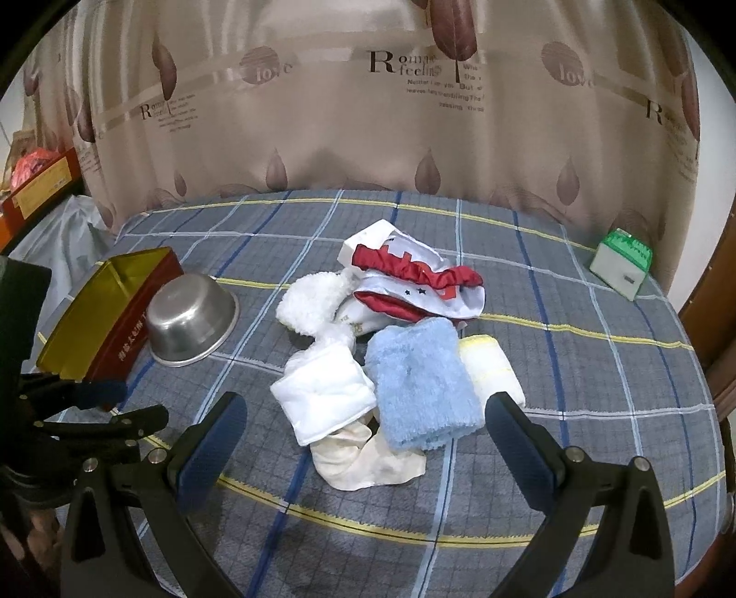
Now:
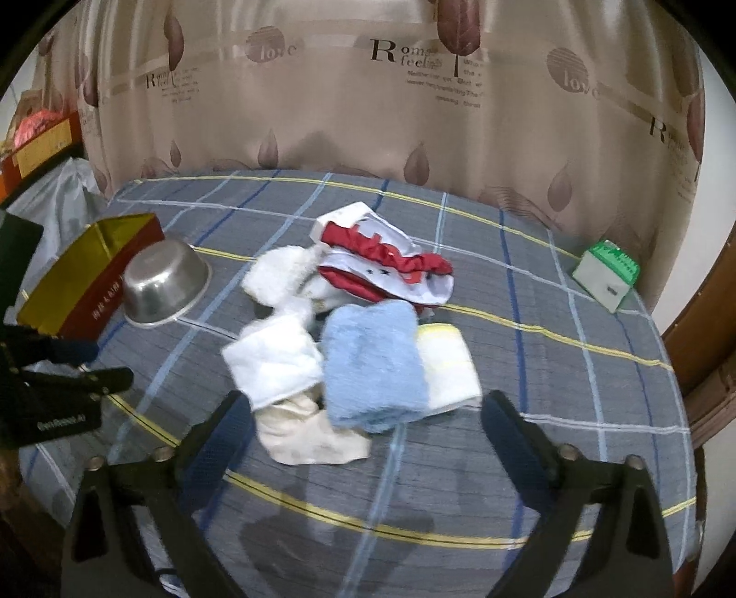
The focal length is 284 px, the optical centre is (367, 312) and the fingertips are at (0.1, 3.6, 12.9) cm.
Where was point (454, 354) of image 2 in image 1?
[495, 363]
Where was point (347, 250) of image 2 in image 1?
[381, 272]
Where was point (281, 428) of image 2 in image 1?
[337, 456]
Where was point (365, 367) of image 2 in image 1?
[417, 388]
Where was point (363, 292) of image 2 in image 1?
[403, 313]
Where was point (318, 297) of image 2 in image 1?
[355, 321]
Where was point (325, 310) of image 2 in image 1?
[364, 333]
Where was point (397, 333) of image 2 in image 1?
[443, 351]
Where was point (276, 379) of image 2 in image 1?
[331, 411]
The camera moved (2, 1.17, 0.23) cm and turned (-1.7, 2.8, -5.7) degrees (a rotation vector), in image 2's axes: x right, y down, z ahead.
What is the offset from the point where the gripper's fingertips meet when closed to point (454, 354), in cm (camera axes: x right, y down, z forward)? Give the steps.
Same point in image 1: (495, 363)
Lens distortion: too large to triangulate
Depth ≈ 20.3 cm
Right of the camera ≈ 6.5 cm
Down from the camera ≈ 3.1 cm
From the fingertips = (right, down, depth) − fingertips = (6.5, 3.1, 20.3) − (0.1, 3.6, 12.9) = (6.4, -0.5, 7.4) cm
Would the fingertips close on that exact spot? no
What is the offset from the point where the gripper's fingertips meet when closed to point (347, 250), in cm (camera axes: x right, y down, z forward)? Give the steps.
Same point in image 1: (381, 272)
Lens distortion: small
With the camera's turn undone = (381, 272) rotated by (1.7, -2.8, 5.7) degrees = (371, 264)
Disparity in x = 371 − 347 = 24 px
Pixels from centre = 371 − 367 = 4 px
Depth = (focal length × move right − pixels from centre × move ahead) ÷ disparity = (284 × 2 − 4 × 0.23) ÷ 24 = (568 − 0.92) ÷ 24 = 567.08 ÷ 24 = 23.6 cm
Right of the camera ≈ -1.6 cm
Down from the camera ≈ -5.3 cm
From the fingertips = (right, down, depth) − fingertips = (-1.6, -5.3, 23.6) − (0.1, 3.6, 12.9) = (-1.7, -8.9, 10.7) cm
Would the fingertips close on that exact spot? no
